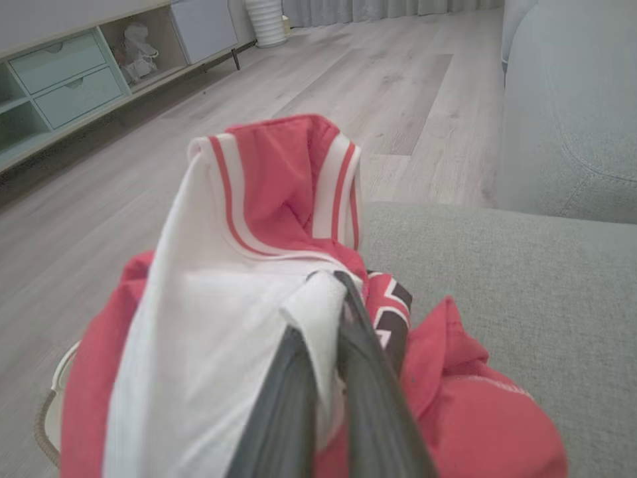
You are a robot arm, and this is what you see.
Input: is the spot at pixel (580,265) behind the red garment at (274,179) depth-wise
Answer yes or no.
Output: Yes.
